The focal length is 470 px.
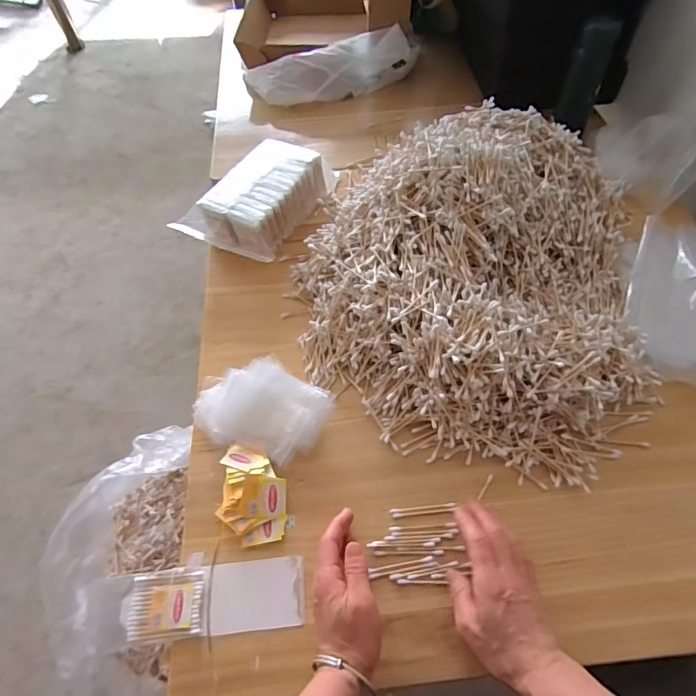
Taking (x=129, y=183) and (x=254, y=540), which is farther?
(x=129, y=183)

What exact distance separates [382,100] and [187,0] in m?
2.023

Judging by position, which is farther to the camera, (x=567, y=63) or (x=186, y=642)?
(x=567, y=63)

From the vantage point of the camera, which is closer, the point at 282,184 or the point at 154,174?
the point at 282,184

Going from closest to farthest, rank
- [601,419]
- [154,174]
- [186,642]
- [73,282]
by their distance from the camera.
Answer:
[186,642] → [601,419] → [73,282] → [154,174]

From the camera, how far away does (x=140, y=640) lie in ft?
1.450

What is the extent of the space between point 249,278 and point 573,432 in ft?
1.610

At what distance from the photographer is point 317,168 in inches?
28.26

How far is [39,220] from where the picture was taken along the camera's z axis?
1.517 m

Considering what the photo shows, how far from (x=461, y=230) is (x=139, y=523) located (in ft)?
2.499

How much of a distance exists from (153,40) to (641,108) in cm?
221.0

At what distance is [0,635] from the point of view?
892 millimetres

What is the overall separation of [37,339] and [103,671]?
0.953 meters

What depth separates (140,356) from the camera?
115.1cm

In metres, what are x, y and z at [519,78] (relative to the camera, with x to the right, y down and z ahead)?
(0.281, -0.442, 0.767)

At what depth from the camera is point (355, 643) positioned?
37.3cm

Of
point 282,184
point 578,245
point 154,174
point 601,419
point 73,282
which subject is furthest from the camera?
point 154,174

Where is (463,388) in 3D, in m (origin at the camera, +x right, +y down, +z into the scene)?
(0.123, 0.043, 0.499)

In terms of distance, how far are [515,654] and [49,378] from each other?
4.014 feet

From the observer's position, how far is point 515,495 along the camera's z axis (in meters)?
0.492

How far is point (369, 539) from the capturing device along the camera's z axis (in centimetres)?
47.5

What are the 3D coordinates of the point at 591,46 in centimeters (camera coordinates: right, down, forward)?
(36.7, -45.3, 70.3)

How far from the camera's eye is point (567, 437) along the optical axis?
0.508 m
